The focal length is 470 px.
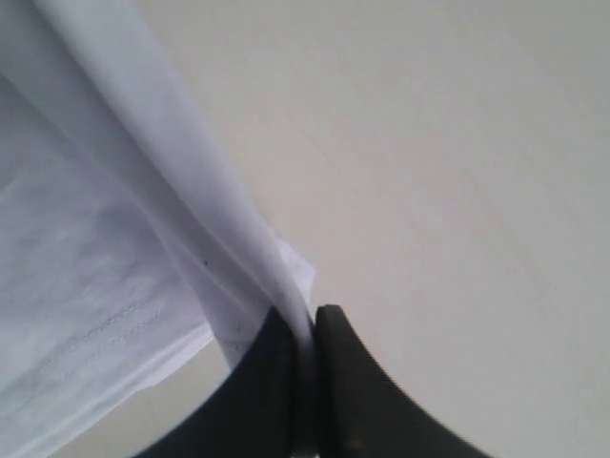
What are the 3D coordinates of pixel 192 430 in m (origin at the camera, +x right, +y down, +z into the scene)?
(-0.016, 0.031, 0.067)

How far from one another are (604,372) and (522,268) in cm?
7.3

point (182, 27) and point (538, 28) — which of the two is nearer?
point (182, 27)

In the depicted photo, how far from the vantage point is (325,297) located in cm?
21.9

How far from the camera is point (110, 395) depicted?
0.600 feet

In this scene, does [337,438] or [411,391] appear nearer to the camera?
[337,438]

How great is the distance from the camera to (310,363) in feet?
0.328

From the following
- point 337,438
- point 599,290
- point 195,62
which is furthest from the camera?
point 599,290

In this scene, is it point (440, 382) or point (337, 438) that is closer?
point (337, 438)

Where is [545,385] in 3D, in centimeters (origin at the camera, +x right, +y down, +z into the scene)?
(12.4, 9.1, 24.4)

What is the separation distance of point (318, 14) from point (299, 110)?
0.050 meters

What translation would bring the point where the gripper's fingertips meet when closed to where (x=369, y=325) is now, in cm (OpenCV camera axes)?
(3.0, 2.1, 10.3)

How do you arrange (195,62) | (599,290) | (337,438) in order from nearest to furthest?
(337,438), (195,62), (599,290)

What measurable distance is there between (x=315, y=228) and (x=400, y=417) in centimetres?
15.2

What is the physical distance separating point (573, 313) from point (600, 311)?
0.061ft

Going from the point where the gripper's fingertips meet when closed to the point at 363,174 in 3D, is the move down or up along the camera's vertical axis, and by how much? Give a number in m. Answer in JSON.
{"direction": "up", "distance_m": 0.051}

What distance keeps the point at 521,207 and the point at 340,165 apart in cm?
10.5

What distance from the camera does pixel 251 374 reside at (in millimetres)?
84

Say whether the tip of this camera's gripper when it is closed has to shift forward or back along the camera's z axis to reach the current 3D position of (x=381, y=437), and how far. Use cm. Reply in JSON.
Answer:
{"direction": "back", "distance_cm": 5.5}

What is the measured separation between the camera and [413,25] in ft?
0.821

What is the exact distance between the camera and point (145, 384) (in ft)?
0.617

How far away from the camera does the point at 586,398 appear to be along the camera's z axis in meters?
0.249

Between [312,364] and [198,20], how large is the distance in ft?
0.564

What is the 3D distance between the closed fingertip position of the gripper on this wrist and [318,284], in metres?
0.099

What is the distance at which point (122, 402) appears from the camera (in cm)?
18.6

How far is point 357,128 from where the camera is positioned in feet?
0.765

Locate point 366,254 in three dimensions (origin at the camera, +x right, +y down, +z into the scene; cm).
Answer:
(3.0, 2.2, 22.7)
